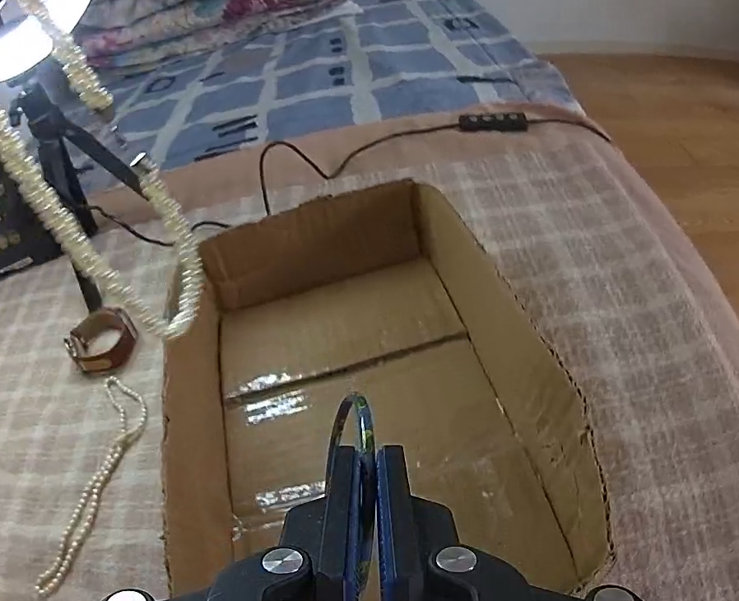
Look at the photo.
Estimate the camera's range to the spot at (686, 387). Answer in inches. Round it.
10 in
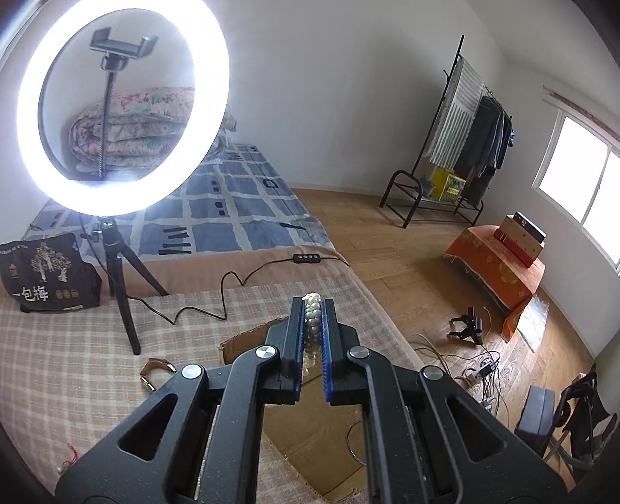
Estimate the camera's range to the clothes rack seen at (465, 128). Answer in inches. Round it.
61 in
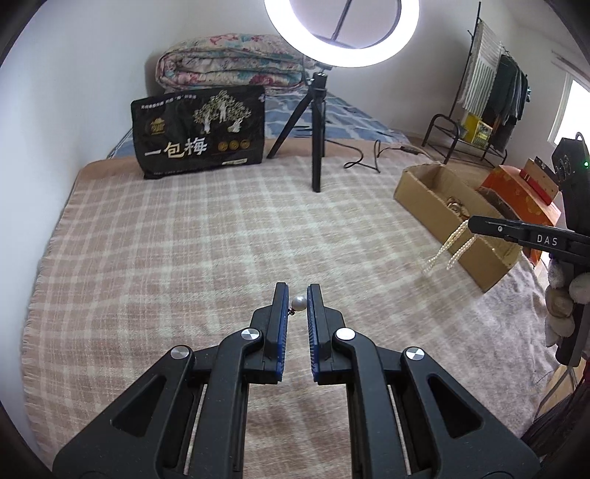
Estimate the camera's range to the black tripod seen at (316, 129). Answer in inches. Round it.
14 in
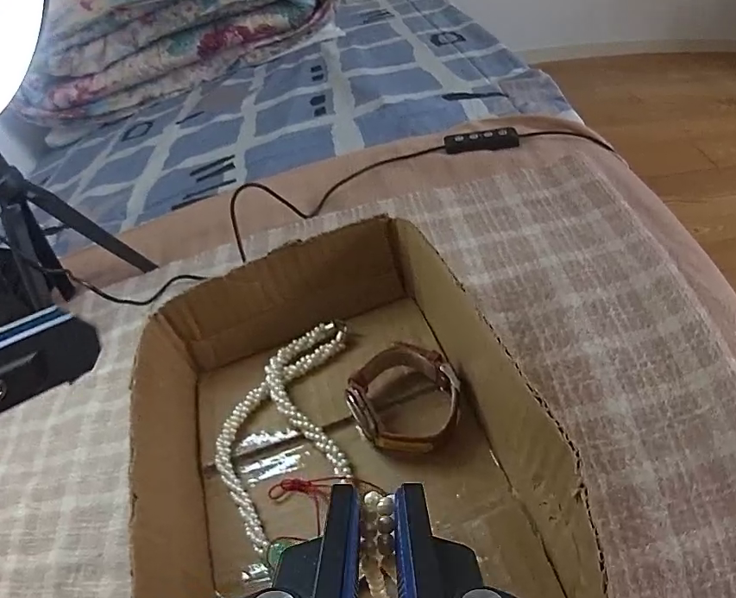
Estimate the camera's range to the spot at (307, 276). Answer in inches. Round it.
13 in
